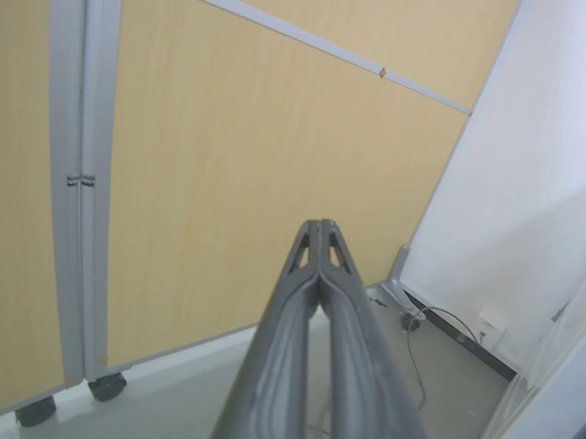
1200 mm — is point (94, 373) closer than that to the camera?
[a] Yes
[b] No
[a]
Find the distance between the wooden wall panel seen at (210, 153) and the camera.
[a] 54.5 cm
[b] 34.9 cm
[a]
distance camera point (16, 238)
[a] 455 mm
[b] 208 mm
[a]
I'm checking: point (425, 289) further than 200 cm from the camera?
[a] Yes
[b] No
[b]
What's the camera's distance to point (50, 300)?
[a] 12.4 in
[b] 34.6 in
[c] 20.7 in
[c]
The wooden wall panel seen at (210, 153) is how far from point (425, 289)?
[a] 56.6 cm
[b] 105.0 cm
[b]
